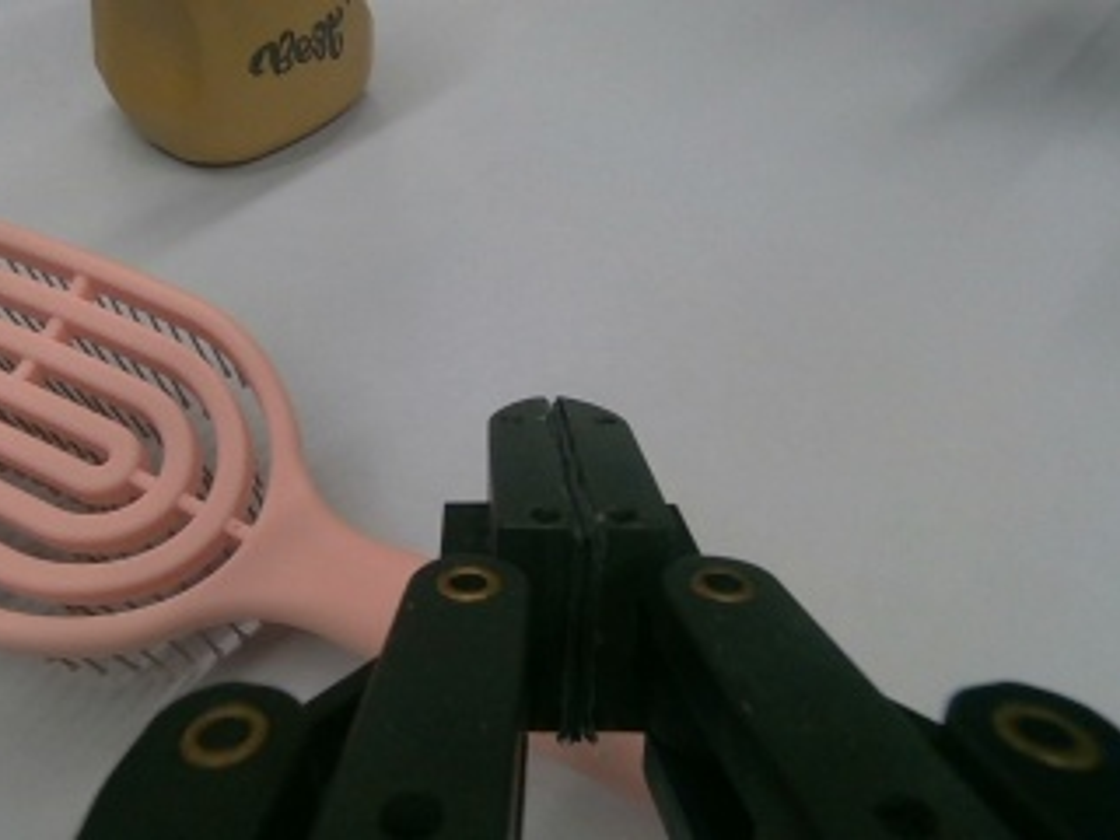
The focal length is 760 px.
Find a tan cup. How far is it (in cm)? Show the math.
Pixel: (232, 75)
Edges: (106, 82), (365, 82)
Apparent size = 365 - 106 = 259 px
True size ~ 7.7 cm
Distance = focal length * true size / apparent size = 760 * 7.7 / 259 = 22.6 cm
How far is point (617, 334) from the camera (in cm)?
20.4
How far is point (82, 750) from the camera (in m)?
0.138
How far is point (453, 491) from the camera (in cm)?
17.3
